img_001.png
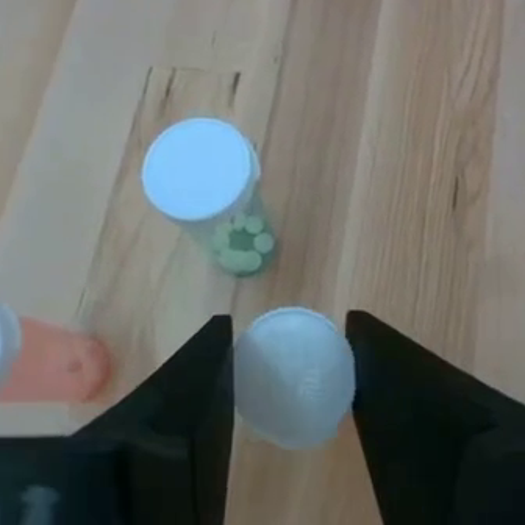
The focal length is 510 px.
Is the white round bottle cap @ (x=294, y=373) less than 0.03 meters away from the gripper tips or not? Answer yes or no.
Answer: yes
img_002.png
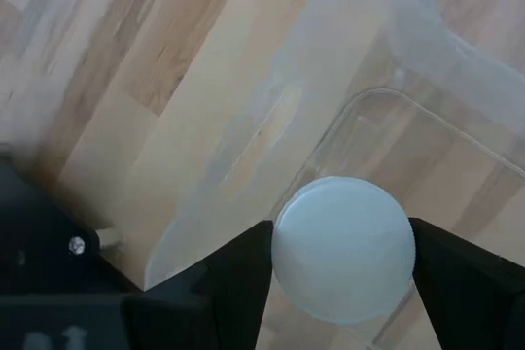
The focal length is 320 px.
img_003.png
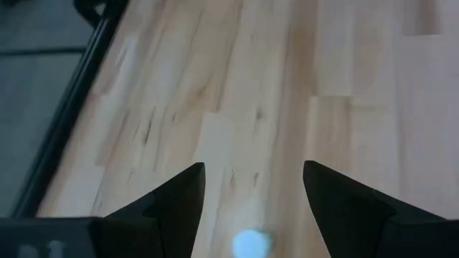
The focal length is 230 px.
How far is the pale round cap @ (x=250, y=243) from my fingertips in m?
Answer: 0.096 meters
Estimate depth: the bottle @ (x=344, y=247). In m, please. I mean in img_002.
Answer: 0.096 meters
